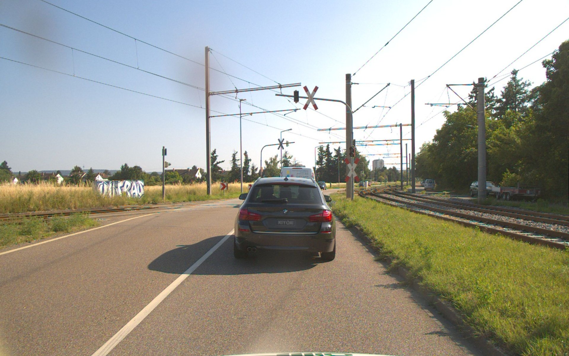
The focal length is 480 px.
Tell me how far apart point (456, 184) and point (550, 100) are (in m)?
33.5

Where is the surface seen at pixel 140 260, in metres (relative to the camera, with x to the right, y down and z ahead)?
(-2.61, 1.43, 8.37)

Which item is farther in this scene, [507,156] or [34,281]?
[507,156]

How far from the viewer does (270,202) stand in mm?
7843

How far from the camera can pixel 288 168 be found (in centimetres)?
2388

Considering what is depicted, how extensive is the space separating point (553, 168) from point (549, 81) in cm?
594

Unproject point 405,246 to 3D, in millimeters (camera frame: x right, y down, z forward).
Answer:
(2132, 1255, 8786)

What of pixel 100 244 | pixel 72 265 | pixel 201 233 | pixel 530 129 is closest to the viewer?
pixel 72 265

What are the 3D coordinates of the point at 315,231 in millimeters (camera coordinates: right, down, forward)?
(437, 880, 7871)

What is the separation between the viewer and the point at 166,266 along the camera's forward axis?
7949mm

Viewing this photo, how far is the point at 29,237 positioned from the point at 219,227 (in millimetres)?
4862

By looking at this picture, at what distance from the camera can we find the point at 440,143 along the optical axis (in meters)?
60.3

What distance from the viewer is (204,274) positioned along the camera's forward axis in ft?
24.2

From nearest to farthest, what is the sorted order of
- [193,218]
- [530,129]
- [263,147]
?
1. [193,218]
2. [530,129]
3. [263,147]

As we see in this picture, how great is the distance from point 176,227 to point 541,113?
98.2ft

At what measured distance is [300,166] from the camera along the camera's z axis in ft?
79.7

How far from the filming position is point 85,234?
12.1 m

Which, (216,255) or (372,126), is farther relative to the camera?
(372,126)

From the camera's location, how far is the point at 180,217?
659 inches

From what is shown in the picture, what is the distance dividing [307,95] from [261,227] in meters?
18.5

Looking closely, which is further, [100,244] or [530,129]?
[530,129]

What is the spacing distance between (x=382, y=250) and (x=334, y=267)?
1697 mm

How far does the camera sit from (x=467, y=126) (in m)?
60.3
